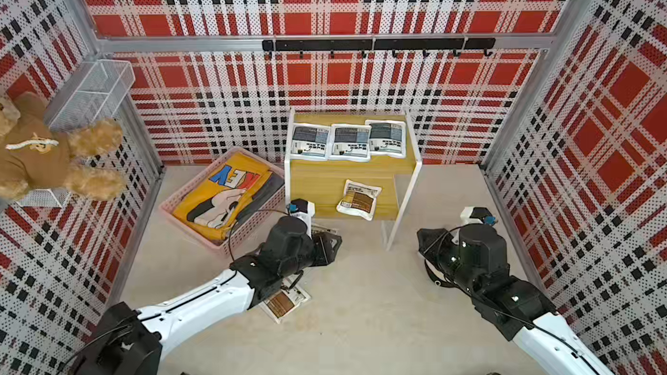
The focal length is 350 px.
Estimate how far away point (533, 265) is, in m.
1.044
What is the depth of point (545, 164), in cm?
99.7
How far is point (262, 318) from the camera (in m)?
0.892
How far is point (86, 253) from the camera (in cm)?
89.0
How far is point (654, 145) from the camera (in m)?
0.682
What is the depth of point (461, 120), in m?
1.147
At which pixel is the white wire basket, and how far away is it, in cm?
(99, 88), 90.0 cm
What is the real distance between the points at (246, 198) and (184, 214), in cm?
18.5
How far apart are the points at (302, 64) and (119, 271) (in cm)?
80.2
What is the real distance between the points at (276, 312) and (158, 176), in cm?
68.4
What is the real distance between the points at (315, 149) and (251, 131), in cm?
46.3
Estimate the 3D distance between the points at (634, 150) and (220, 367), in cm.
101.7
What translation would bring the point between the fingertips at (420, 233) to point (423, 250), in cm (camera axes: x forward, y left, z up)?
-11.0, 2.9, -2.1
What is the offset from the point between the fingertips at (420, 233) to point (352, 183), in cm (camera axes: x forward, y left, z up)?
19.3, 12.6, 12.0
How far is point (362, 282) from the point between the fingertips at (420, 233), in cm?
26.7
